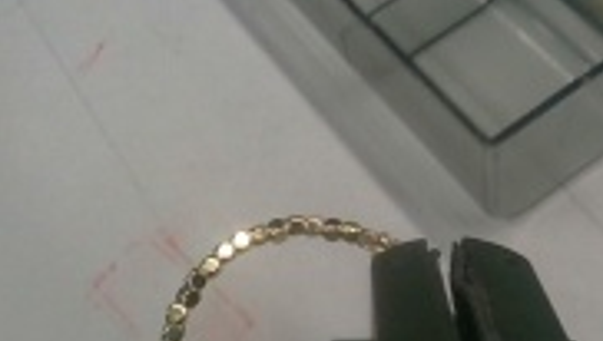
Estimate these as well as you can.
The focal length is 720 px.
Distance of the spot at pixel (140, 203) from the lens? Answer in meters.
0.212 m.

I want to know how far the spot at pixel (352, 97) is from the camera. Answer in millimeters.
213 mm.

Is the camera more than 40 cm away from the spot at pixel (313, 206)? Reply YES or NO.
NO.

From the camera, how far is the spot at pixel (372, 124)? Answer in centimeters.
20.7 cm.

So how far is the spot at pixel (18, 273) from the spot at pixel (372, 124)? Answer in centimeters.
10.8 cm.

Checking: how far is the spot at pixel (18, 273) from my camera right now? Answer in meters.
0.209 m.

